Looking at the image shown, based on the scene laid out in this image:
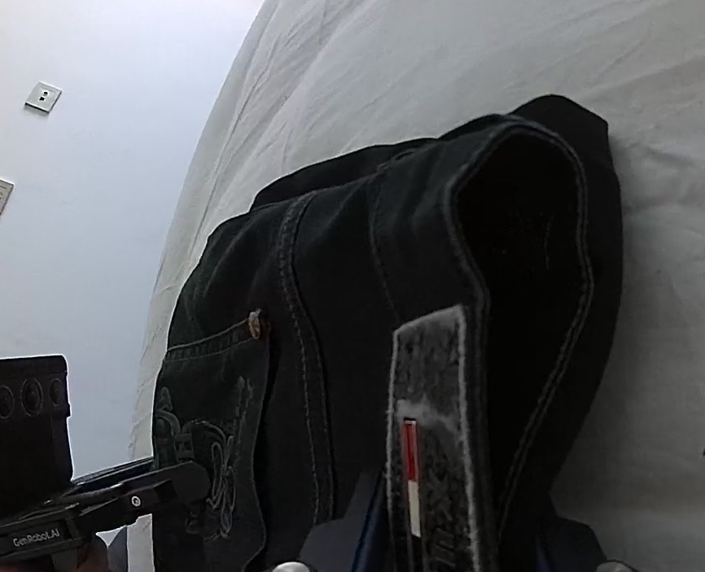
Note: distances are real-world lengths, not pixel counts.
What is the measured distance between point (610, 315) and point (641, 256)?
2.3 cm

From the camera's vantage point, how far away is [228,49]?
1558 mm

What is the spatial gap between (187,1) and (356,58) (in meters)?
1.567

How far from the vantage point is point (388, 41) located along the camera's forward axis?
0.976ft

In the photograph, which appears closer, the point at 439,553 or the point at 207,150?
the point at 439,553

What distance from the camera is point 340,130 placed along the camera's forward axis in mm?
294

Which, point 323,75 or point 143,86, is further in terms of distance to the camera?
point 143,86

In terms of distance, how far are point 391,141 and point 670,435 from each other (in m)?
0.190

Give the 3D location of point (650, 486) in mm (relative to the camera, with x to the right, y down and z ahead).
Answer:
(65, 44, 91)

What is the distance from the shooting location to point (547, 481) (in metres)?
0.098

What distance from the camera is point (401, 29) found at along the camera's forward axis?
0.952 ft

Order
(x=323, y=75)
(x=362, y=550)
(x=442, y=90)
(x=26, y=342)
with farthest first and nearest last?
(x=26, y=342) → (x=323, y=75) → (x=442, y=90) → (x=362, y=550)

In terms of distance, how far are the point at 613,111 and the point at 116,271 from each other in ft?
4.063

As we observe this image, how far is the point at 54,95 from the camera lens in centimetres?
115.4

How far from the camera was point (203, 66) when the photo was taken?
1.481 metres

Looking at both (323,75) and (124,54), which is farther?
(124,54)

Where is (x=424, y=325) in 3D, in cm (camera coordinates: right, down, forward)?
(1.6, 0.9, 10.8)

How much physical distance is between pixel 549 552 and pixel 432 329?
0.052 metres

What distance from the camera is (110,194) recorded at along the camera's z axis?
1.206 metres

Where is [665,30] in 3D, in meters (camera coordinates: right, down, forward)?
(0.102, -0.094, 0.133)

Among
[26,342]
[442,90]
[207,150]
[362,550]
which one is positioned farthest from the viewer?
[26,342]

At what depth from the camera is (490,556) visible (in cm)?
8.4

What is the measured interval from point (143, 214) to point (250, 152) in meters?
0.960
